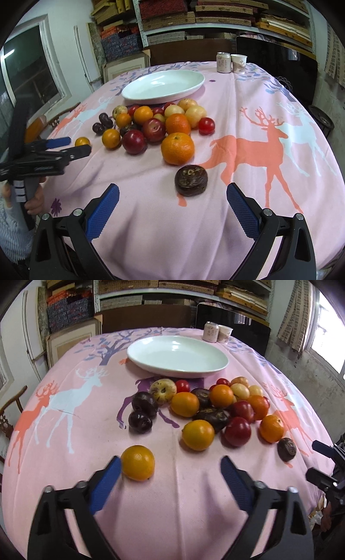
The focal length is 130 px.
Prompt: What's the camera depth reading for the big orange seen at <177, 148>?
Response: Roughly 17.0 cm

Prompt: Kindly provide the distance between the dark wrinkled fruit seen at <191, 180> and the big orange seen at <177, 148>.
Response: Roughly 4.6 cm

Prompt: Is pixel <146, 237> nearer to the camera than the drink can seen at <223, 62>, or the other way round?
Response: Pixel <146, 237>

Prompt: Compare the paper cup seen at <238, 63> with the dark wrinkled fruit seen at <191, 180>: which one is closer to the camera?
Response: The dark wrinkled fruit

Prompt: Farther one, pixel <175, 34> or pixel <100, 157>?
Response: Pixel <175, 34>

